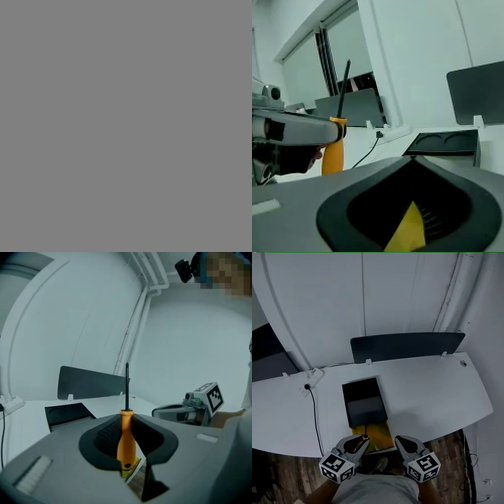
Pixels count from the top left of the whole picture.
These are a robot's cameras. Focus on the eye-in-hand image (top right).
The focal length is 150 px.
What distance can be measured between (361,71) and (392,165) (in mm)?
1205

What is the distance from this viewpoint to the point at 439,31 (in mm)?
564

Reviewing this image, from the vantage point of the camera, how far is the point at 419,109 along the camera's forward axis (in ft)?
2.677

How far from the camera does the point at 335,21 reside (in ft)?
3.999

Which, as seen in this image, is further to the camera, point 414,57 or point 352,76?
point 352,76

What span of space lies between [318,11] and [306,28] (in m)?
0.376

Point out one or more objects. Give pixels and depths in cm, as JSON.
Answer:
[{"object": "screwdriver", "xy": [332, 153], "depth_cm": 19.9}]

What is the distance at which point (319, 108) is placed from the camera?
1.407 m

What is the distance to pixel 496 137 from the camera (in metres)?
0.440

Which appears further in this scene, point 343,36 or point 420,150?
point 343,36

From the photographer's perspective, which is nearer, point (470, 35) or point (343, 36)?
point (470, 35)

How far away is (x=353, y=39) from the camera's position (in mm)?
1141

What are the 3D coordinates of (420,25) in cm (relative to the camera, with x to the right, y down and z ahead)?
(19.4, -48.0, 60.5)

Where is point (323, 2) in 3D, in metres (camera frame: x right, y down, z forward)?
(-0.500, -0.956, 0.982)

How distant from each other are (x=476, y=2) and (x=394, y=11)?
1.411 feet

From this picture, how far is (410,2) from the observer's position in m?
0.580

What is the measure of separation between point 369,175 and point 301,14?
5.988ft

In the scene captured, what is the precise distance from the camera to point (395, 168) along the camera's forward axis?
0.101 metres
